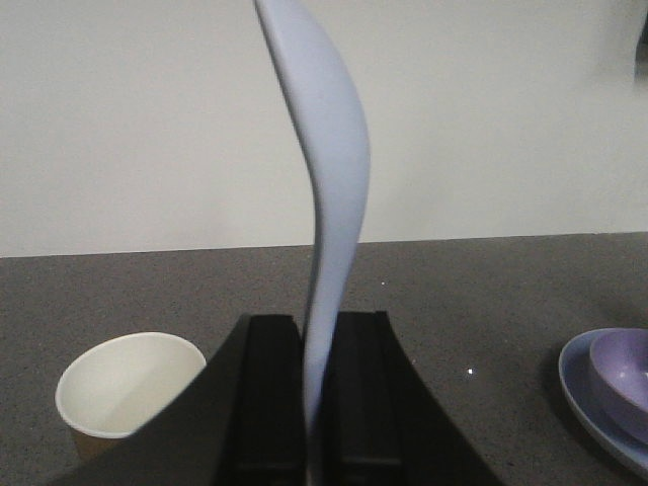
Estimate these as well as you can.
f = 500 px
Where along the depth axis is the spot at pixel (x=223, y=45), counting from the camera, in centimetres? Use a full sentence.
The estimated depth of the spot at pixel (x=223, y=45) from the camera is 61.3 cm.
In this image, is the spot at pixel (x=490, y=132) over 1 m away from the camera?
No.
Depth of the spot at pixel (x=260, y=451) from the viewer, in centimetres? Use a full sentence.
The spot at pixel (x=260, y=451) lies at roughly 7.5 cm from the camera.
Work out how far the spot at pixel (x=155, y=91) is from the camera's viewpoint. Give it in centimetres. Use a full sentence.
In camera coordinates, the spot at pixel (x=155, y=91) has a depth of 62.0 cm.
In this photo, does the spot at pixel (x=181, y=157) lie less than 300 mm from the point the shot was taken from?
No.
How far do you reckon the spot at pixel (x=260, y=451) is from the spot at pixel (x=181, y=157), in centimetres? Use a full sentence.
The spot at pixel (x=181, y=157) lies at a distance from the spot at pixel (x=260, y=451) of about 62.0 cm.
